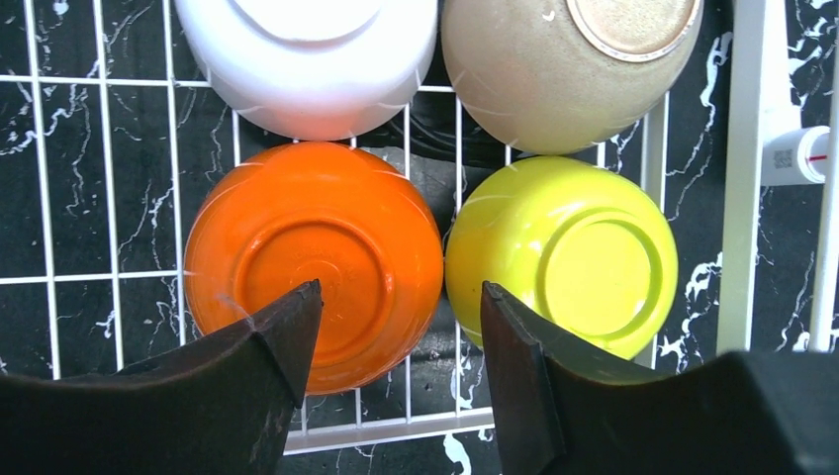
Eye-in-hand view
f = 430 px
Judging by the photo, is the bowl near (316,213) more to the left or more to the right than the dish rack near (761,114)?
left
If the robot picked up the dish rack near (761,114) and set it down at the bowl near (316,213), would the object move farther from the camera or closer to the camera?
closer
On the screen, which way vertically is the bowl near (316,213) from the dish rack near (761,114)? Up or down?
down
